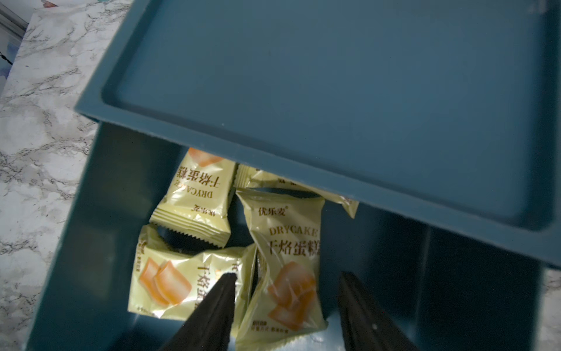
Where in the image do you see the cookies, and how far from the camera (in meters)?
(282, 258), 0.103 meters

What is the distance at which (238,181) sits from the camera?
0.422 feet

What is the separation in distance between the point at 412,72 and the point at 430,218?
50mm

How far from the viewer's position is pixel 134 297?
12.4 centimetres

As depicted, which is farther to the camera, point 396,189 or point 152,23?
point 152,23

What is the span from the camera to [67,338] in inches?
4.10

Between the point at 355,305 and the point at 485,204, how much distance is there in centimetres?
5.6

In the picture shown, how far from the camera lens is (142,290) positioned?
0.122m

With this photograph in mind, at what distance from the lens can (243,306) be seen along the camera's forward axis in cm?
10.7

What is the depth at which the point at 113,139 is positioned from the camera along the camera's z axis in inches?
3.83

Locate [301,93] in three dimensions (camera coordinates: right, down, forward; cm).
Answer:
(0.8, -2.9, 7.6)

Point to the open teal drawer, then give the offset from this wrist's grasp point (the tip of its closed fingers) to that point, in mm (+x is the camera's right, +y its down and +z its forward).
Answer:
(100, 213), offset (-95, -32, 6)

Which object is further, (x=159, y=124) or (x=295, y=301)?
(x=295, y=301)

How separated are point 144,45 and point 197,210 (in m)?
0.085

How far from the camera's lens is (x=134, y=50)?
89 millimetres

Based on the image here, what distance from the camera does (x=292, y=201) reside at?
11.1 centimetres

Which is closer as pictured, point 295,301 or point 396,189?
point 396,189

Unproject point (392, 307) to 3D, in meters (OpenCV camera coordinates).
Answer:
(0.065, 0.073, 0.116)

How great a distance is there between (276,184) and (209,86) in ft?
0.209
